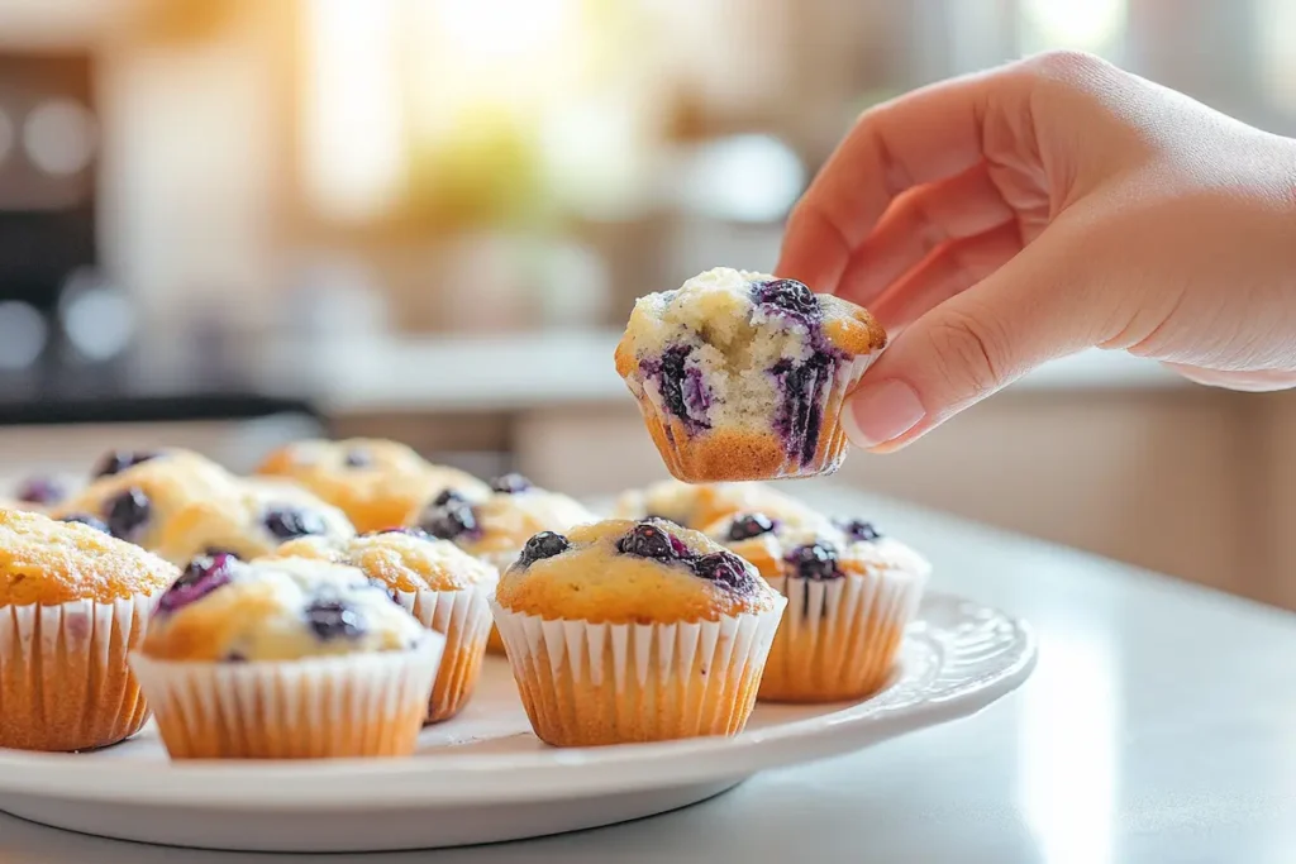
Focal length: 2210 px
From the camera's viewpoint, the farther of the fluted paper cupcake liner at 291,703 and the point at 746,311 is the point at 746,311.
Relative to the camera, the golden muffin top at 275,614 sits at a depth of 46.9 centimetres.
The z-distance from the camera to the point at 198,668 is 46.0 centimetres.
